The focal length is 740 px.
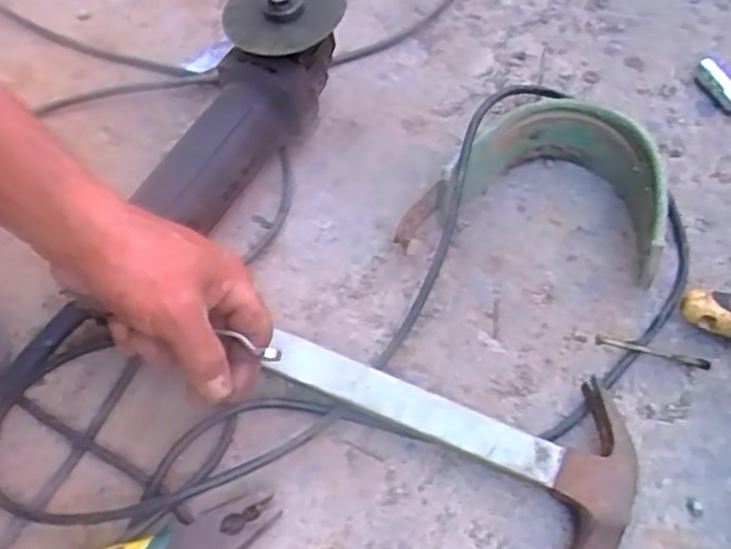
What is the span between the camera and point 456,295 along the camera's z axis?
1.792 ft

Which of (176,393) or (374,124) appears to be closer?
(176,393)

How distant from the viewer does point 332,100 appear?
0.63 m

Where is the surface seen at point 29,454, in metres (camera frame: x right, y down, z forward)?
(-0.216, 0.115, 0.478)

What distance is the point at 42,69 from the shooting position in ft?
2.09

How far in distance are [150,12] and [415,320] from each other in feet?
1.25

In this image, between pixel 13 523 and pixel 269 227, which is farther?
pixel 269 227

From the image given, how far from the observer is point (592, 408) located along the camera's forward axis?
0.49 meters

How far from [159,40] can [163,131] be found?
0.10 m

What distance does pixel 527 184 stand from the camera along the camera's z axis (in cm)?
59.2

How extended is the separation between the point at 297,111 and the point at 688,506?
1.263ft

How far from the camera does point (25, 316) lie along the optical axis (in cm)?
52.2

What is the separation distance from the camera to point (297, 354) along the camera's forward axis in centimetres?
48.4

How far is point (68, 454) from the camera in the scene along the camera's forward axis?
47.7cm

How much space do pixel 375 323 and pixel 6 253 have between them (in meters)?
0.28

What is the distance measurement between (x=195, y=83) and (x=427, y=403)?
34.2 cm

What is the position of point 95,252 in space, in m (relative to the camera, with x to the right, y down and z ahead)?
(-0.139, -0.011, 0.383)

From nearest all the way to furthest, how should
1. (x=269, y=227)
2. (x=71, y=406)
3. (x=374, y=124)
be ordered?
(x=71, y=406) → (x=269, y=227) → (x=374, y=124)

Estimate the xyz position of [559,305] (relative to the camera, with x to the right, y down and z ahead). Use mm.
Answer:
(141, 23, 542)

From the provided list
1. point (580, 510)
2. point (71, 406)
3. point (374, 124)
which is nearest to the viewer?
point (580, 510)

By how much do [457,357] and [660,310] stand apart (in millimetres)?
155

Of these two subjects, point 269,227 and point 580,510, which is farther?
point 269,227

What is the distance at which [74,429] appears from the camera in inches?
19.16
